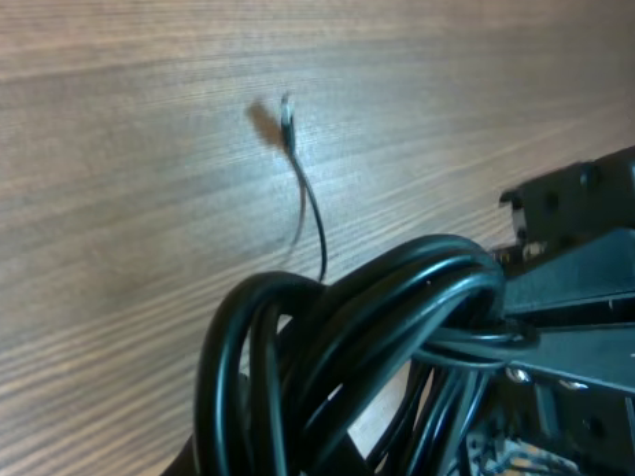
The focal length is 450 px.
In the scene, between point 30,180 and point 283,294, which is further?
point 30,180

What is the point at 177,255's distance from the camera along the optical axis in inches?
9.74

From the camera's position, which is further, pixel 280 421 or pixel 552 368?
pixel 552 368

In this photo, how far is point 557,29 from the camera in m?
0.54

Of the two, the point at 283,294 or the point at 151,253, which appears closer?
the point at 283,294

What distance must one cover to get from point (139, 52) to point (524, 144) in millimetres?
422

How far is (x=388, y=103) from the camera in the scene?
35.7 cm

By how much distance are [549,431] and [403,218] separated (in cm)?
22.6

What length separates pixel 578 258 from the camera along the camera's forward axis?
134 millimetres

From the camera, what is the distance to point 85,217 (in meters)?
0.21

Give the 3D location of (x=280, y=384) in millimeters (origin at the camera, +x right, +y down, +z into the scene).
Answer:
(-7, 27, 82)

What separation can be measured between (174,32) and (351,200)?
167 mm

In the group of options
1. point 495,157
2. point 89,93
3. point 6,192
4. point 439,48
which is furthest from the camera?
point 495,157

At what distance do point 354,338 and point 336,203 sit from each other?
245 mm

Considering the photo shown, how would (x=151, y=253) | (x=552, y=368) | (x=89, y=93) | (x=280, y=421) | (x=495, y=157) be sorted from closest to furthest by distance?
(x=280, y=421) → (x=552, y=368) → (x=89, y=93) → (x=151, y=253) → (x=495, y=157)

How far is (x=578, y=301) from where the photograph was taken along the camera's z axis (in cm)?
13.3

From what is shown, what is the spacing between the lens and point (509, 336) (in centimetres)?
11.6

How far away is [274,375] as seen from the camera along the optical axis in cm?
7.7

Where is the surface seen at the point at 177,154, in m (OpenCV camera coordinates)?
(-0.079, -0.047, 0.244)

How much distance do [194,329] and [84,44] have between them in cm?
16.3

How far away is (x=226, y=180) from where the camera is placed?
26.6 cm

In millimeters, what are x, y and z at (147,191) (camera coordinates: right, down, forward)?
(-93, -25, 234)

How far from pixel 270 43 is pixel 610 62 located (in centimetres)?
58.0
